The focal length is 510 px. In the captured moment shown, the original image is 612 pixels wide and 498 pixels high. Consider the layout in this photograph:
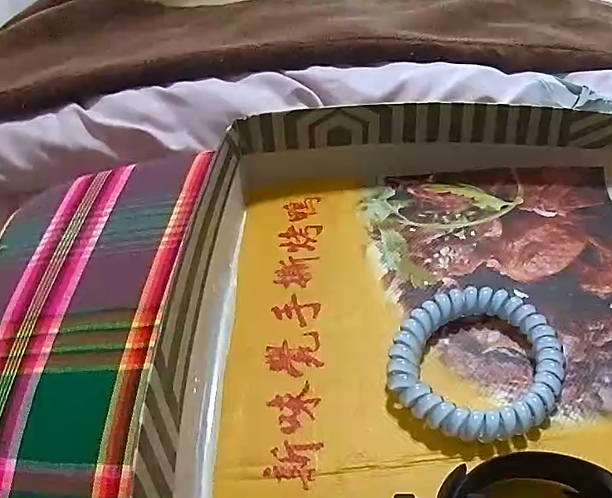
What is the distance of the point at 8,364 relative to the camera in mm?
185

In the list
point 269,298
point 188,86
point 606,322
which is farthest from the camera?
point 188,86

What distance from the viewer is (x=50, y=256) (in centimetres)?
23.1

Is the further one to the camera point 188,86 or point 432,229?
point 188,86

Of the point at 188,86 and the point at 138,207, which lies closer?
the point at 138,207

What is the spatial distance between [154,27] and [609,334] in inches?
23.72

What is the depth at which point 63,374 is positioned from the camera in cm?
17.5

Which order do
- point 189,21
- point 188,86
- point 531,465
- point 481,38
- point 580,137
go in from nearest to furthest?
point 531,465
point 580,137
point 188,86
point 481,38
point 189,21

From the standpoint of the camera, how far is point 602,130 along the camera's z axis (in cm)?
20.6

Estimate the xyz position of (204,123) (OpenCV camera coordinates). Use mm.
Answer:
(-90, -110, 428)

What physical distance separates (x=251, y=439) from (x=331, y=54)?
39.8 centimetres

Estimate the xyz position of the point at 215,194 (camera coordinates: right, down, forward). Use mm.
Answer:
(-34, -21, 189)

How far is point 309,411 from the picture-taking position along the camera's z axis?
0.145 m

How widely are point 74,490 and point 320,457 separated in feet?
0.273

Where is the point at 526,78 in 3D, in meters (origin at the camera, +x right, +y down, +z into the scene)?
(0.186, -0.165, 0.420)

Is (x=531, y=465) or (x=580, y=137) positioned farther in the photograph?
(x=580, y=137)

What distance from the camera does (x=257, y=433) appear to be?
14.3 cm

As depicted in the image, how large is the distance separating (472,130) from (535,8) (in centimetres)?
51.3

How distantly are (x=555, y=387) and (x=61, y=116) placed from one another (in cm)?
47.2

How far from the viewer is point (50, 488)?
142 mm

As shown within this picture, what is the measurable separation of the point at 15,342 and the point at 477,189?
209 mm

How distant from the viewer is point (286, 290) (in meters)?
0.183

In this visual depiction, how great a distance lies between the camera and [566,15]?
58.7 centimetres
